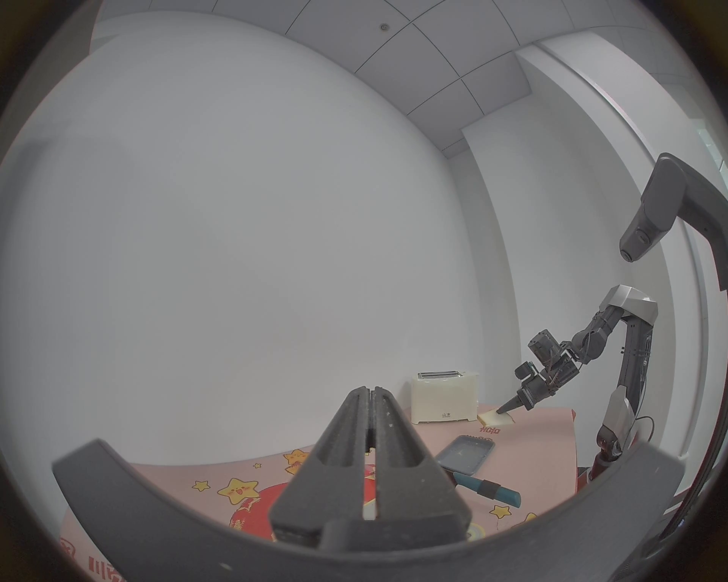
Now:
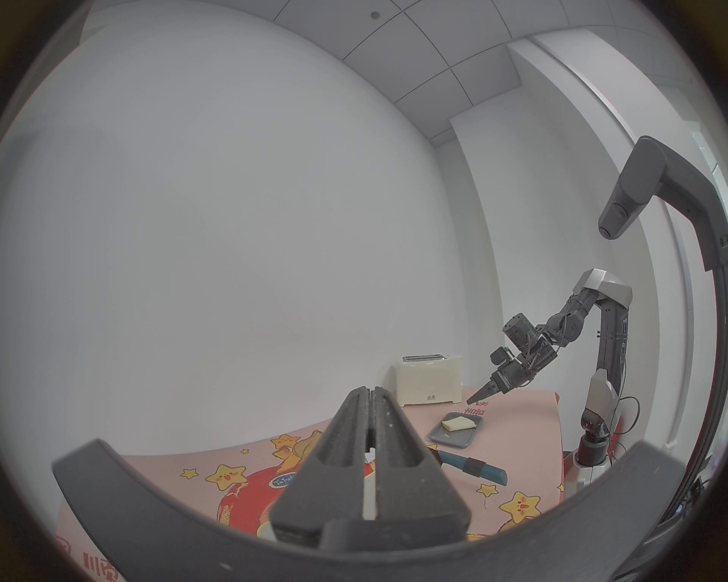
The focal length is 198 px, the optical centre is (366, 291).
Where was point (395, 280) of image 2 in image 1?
[410, 294]
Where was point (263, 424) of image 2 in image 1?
[276, 439]
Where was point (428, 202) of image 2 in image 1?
[442, 214]
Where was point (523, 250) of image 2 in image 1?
[539, 261]
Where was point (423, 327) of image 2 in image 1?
[438, 341]
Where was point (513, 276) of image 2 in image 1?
[529, 288]
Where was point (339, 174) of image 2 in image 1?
[354, 188]
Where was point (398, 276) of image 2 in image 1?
[413, 291]
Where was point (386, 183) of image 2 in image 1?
[400, 197]
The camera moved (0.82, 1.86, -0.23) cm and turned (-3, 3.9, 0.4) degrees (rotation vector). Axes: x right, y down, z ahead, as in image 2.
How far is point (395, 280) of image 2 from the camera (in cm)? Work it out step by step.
Same point in image 1: (410, 294)
Lens distortion: small
Without the rotation = (410, 294) rotated by (3, -3.9, -0.4) degrees = (396, 283)
Parallax in y = 283 - 280 = 3 px, too small to triangulate
Depth ~ 88.5 cm
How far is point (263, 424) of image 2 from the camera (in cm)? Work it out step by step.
Same point in image 1: (276, 439)
Lens distortion: too large to triangulate
Depth ~ 41.0 cm
